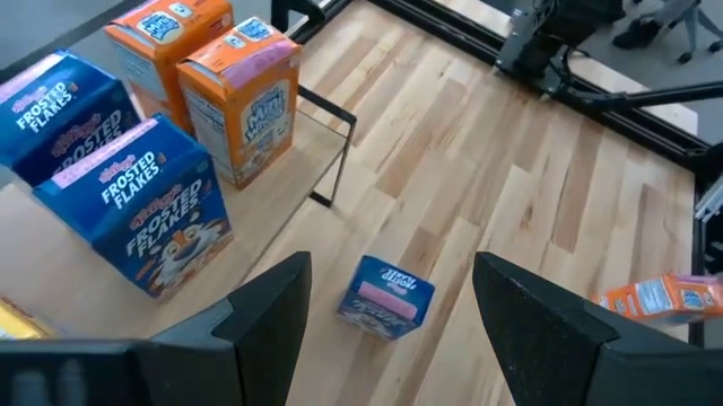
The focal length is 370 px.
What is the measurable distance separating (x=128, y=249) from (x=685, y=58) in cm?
327.3

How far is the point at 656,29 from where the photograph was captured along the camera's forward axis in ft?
7.915

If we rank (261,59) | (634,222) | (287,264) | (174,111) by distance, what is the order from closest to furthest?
1. (287,264)
2. (261,59)
3. (174,111)
4. (634,222)

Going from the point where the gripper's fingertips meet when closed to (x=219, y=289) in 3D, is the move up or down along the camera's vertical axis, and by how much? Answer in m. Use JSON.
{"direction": "down", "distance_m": 0.045}

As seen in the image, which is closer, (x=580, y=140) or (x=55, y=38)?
(x=580, y=140)

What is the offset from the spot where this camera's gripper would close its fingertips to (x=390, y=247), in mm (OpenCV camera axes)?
(25, 36, 378)

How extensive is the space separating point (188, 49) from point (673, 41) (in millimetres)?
3361

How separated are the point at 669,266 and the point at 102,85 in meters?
0.737

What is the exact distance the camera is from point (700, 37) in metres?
2.569

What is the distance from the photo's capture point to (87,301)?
0.848 ft

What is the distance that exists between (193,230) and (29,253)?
0.458 feet

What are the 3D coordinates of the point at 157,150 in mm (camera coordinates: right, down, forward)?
(-106, -29, 187)

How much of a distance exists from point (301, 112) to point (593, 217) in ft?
1.610

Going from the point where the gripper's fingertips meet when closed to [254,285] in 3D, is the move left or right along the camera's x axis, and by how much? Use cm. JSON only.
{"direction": "left", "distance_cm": 3.4}

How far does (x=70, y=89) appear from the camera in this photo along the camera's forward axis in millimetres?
197

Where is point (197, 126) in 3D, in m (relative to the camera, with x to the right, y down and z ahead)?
(-0.124, -0.059, 0.271)

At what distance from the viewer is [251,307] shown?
70 millimetres

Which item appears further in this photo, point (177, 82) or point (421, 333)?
point (421, 333)

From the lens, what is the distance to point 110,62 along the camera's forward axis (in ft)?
5.185

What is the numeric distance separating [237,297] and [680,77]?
3.132 metres

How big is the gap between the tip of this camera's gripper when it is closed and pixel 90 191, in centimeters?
15.5

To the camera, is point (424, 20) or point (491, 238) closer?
point (491, 238)

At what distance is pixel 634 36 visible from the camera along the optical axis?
240.2 centimetres

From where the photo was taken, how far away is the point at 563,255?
0.535 m

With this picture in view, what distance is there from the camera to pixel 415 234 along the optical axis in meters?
0.504

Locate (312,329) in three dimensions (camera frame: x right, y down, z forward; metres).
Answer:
(-0.059, 0.143, 0.421)

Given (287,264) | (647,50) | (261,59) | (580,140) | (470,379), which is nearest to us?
(287,264)
